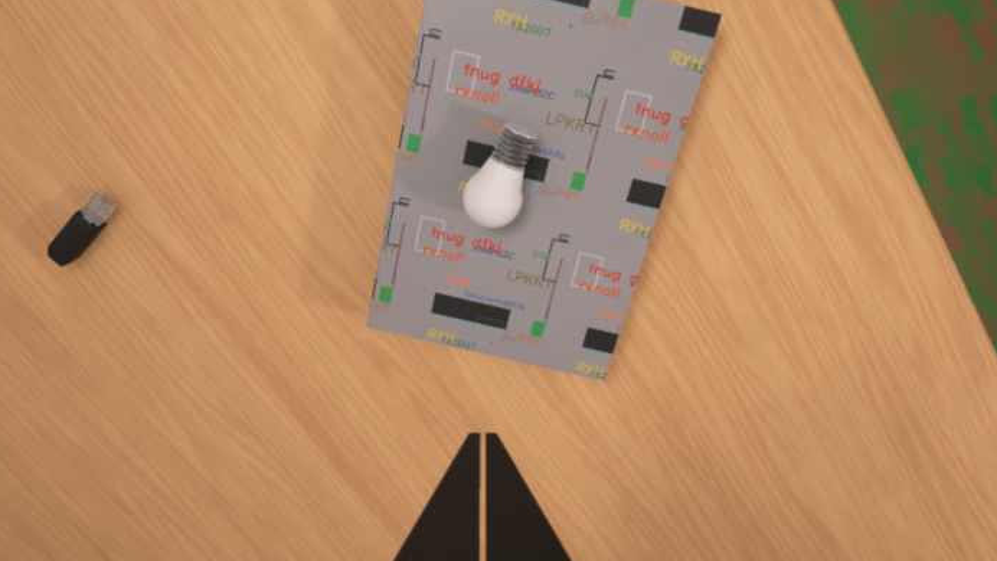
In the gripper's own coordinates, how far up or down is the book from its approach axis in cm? The book is 1.6 cm up.
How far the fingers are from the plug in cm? Something like 33.2 cm.
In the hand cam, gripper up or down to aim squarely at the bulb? It has to go up to point at the bulb.
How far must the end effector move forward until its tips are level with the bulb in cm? 19.2 cm along the approach axis.
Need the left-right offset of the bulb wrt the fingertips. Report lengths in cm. Just about 0.8 cm to the right.
